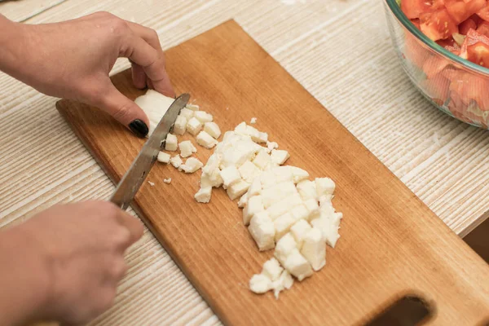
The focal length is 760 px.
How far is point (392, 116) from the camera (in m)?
0.724
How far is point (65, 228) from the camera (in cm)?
53.8
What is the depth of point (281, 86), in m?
0.720
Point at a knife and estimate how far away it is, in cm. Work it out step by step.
Position in the image: (147, 156)
Opposite edges: (117, 205), (186, 93)
Size in the image = sqrt((186 - 117)^2 + (205 - 93)^2) = 132 px
Physical size: about 11.2 cm
Depth = focal length * physical size / size in the image = 760 * 11.2 / 132 = 64.5 cm
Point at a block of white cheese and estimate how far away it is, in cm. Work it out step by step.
Position in the image: (154, 107)
Opposite edges: (150, 135), (155, 90)
Size in the image = sqrt((155 - 150)^2 + (135 - 90)^2) = 45 px
Physical size: about 4.1 cm
Depth = focal length * physical size / size in the image = 760 * 4.1 / 45 = 69.2 cm
